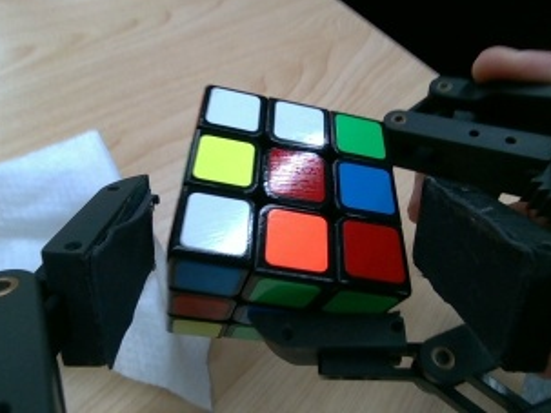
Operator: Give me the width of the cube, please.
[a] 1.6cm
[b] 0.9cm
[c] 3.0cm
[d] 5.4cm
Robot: d
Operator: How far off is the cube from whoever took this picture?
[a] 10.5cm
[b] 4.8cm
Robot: a
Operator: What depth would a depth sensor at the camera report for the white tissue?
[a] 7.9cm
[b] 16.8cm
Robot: b
